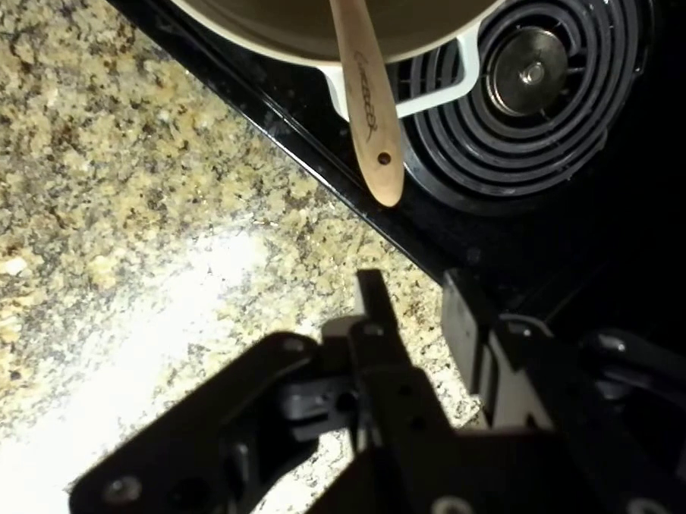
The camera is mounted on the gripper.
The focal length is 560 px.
closer one (the spot at (297, 394), the spot at (212, 475)): the spot at (212, 475)
camera-to-granite counter at (58, 209) distance: 16.8 inches
the spot at (10, 28) z distance from camera: 14.6 inches
the spot at (294, 208) depth estimate: 19.0 inches
the spot at (251, 249) camera range: 19.2 inches
depth of the spot at (119, 266): 18.1 inches
the spot at (52, 146) distance from lens: 16.1 inches
